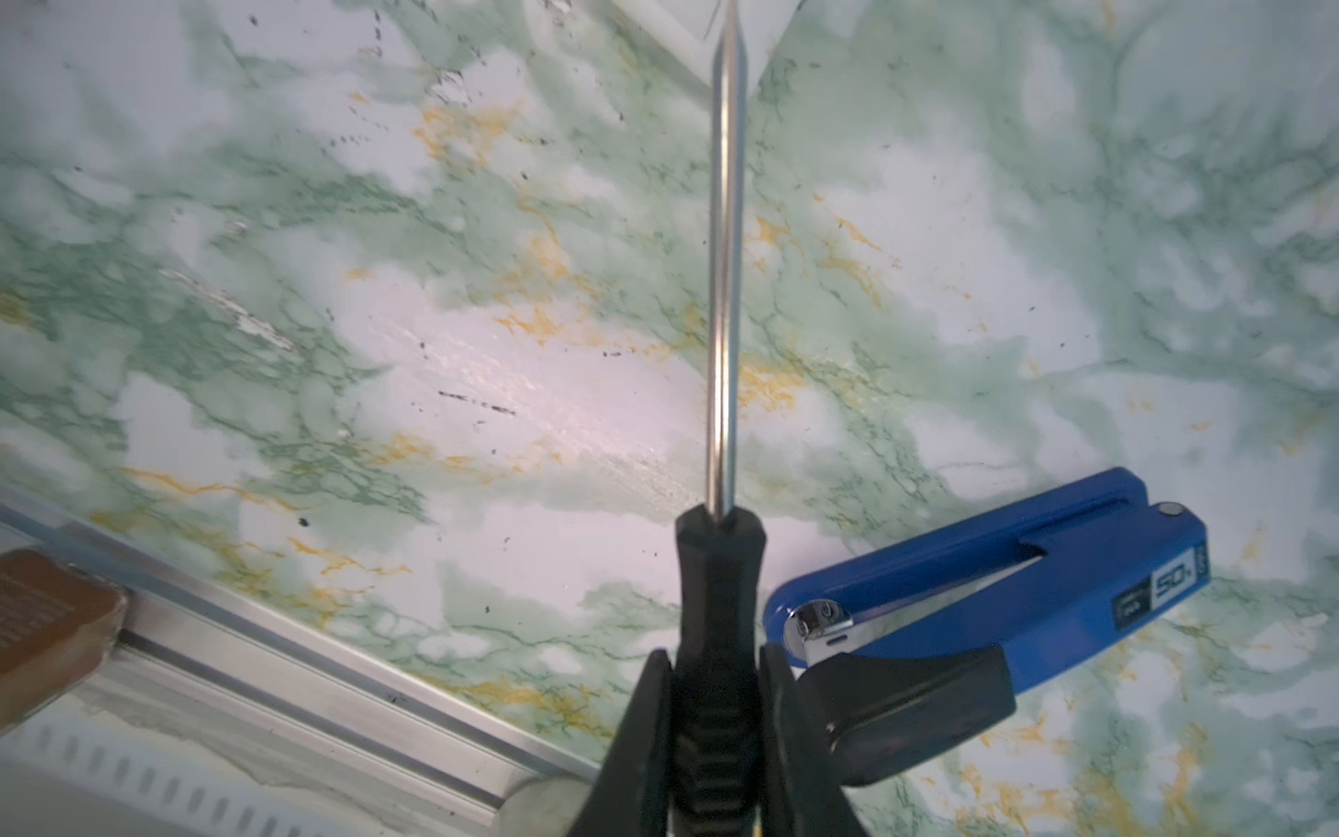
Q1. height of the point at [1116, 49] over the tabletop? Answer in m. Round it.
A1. 0.00 m.

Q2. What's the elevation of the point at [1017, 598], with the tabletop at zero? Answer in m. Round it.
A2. 0.03 m.

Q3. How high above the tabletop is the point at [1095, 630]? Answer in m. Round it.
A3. 0.04 m.

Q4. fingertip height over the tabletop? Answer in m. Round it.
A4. 0.09 m.

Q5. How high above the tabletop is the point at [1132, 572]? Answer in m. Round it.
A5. 0.04 m.

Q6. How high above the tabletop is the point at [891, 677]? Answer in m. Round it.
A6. 0.04 m.

